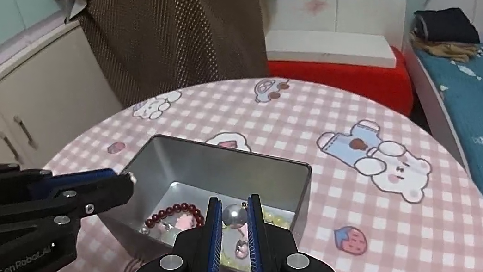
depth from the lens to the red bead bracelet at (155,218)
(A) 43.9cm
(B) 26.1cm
B
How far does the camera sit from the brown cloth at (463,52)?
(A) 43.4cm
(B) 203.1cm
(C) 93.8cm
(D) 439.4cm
C
